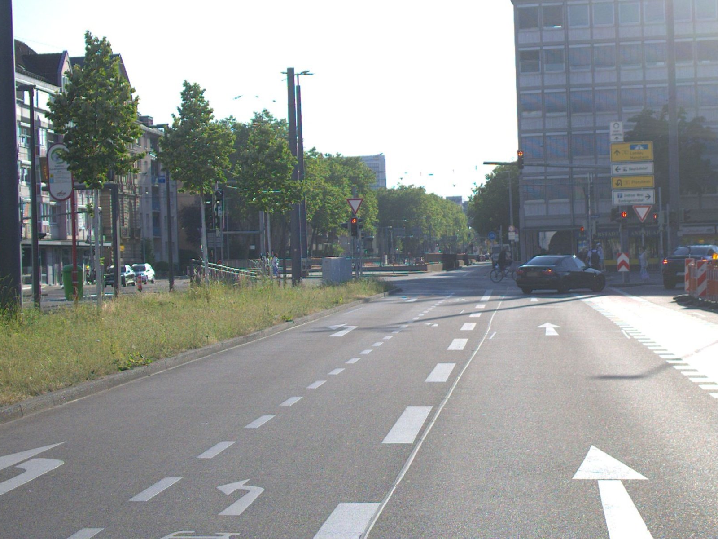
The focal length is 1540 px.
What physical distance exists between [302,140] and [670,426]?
3581cm

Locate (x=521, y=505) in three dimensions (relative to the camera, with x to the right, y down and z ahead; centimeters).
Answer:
(98, 142, 931)

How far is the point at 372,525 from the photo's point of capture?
8.70m

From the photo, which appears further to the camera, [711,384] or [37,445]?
[711,384]

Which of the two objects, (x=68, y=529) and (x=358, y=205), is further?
(x=358, y=205)

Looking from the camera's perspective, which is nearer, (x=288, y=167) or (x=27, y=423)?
(x=27, y=423)

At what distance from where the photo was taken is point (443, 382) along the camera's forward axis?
18370mm

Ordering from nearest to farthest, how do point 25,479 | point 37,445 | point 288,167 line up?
1. point 25,479
2. point 37,445
3. point 288,167

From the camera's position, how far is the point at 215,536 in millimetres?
8485

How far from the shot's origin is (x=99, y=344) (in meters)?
22.1

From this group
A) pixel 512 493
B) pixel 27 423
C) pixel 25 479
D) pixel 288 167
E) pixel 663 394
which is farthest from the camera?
pixel 288 167

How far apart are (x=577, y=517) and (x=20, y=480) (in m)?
4.03

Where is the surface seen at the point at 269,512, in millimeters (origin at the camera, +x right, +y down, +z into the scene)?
(-537, 1452, 9275)

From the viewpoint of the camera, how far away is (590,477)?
34.5ft

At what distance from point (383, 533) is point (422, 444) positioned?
4075 millimetres

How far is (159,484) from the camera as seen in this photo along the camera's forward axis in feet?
33.9

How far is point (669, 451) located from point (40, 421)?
5945 millimetres

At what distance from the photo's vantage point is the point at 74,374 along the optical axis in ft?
56.5

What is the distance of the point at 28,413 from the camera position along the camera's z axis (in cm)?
1435

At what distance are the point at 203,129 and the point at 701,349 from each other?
1805 centimetres

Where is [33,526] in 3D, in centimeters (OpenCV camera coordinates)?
(-186, 146, 883)

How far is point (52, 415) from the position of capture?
48.7ft

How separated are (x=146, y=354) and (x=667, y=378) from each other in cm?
668
